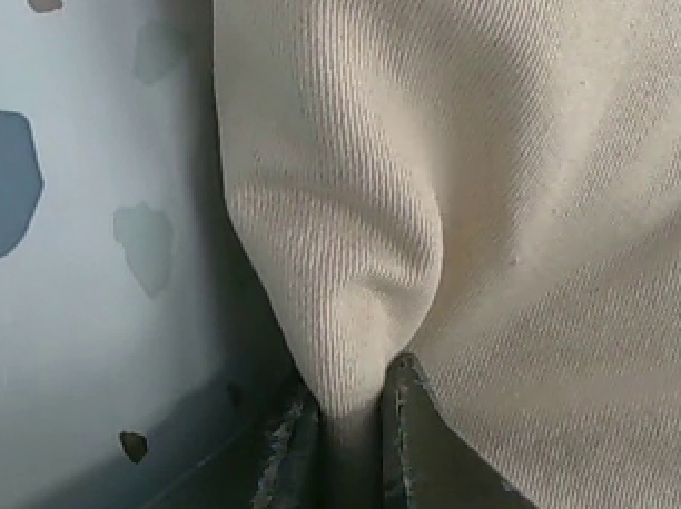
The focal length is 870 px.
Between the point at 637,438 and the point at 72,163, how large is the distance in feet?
0.352

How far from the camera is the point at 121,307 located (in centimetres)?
11.4

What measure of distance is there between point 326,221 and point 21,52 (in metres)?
0.043

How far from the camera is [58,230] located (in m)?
0.104

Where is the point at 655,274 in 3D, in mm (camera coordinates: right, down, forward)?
(55, 4, 148)

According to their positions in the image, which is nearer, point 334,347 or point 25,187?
point 25,187

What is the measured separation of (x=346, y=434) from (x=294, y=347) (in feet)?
0.050

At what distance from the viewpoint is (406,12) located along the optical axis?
112mm

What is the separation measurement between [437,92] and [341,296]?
31 millimetres

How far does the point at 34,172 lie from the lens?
0.100 meters

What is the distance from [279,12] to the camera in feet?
0.360

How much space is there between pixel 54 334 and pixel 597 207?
0.283ft

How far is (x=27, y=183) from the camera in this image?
9.9 cm

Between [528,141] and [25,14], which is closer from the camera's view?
[25,14]

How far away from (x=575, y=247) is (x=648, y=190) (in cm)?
1.7

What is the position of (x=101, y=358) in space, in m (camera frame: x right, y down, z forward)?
(-0.029, 0.013, 0.110)

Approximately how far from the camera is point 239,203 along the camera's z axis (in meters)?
0.121

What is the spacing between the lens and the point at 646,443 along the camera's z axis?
0.503 ft

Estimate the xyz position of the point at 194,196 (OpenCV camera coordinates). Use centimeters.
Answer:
(-2.1, -0.8, 12.7)

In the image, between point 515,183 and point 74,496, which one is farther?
point 515,183

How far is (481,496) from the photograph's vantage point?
87 millimetres
